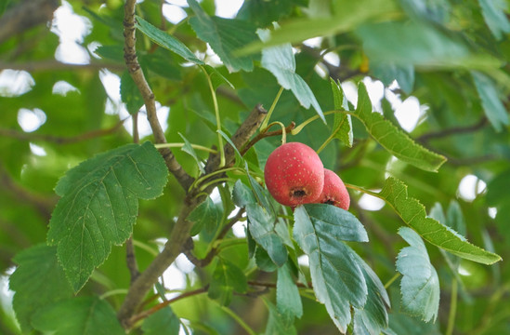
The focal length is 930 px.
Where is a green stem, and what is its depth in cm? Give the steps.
Location: (217, 119)
Edges: (202, 66), (224, 166)
Size in pixels = √((224 - 202)² + (166 - 66)²) = 102 px
Real size ≈ 3.8 cm
Distance from the camera = focal length · real size / size in pixels = 930 · 3.8 / 102 = 34.6 cm
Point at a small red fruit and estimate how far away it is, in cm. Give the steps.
Location: (294, 174)
Edges: (284, 144), (303, 203)
Size in pixels = √((303 - 284)² + (203 - 144)²) = 62 px
Real size ≈ 2.1 cm
Distance from the camera = focal length · real size / size in pixels = 930 · 2.1 / 62 = 31.5 cm
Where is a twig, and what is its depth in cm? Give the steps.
Location: (239, 137)
Edges: (207, 172), (264, 109)
Size in pixels = √((264 - 207)² + (172 - 109)²) = 85 px
Real size ≈ 3.1 cm
Distance from the camera = focal length · real size / size in pixels = 930 · 3.1 / 85 = 33.9 cm
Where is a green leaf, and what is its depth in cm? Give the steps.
Location: (101, 206)
Edges: (60, 261), (148, 142)
Size in pixels = √((148 - 60)² + (261 - 142)²) = 148 px
Real size ≈ 5.5 cm
Distance from the camera = focal length · real size / size in pixels = 930 · 5.5 / 148 = 34.6 cm
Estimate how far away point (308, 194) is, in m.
0.325
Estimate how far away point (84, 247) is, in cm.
34.2
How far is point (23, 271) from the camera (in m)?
0.416
